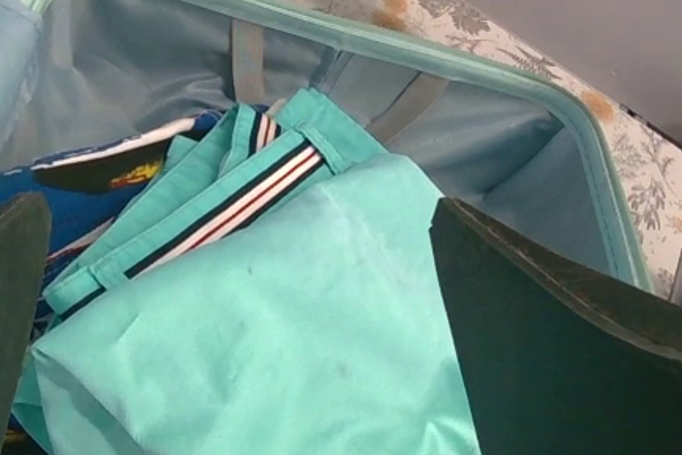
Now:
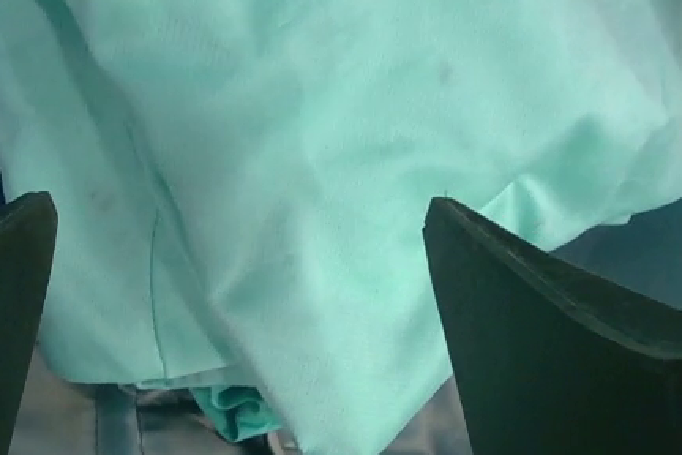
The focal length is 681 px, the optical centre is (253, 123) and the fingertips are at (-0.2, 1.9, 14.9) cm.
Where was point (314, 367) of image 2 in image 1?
out of view
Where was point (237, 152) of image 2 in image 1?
out of view
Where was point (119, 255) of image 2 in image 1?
out of view
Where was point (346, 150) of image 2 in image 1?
[302, 443]
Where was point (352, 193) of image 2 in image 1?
out of view
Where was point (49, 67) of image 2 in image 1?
out of view
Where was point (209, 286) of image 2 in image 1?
out of view
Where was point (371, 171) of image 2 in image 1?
[325, 451]
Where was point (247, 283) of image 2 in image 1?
out of view
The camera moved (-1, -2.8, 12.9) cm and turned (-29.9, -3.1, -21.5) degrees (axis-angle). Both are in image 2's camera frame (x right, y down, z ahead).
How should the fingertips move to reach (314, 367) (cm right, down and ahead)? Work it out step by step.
Match in image 1: out of view, so can't triangulate
Depth ~ 18.9 cm
Right of the camera = (x - centre x) * depth / focal length = (314 - 253) * 18.9 / 681 = 1.7 cm
Down from the camera = (y - centre y) * depth / focal length = (367 - 123) * 18.9 / 681 = 6.8 cm
From the fingertips = (right, down, depth) - fingertips = (1.7, 6.8, 18.9) - (-0.2, 1.9, 14.9) = (1.9, 4.9, 4.0) cm
Between the fingers? no
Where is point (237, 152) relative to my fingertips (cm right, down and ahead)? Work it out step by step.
Match in image 1: out of view, so can't triangulate
Depth ~ 16.1 cm
Right of the camera = (x - centre x) * depth / focal length = (237 - 253) * 16.1 / 681 = -0.4 cm
Down from the camera = (y - centre y) * depth / focal length = (152 - 123) * 16.1 / 681 = 0.7 cm
From the fingertips = (right, down, depth) - fingertips = (-0.4, 0.7, 16.1) - (-0.2, 1.9, 14.9) = (-0.2, -1.2, 1.2) cm
Between the fingers? no
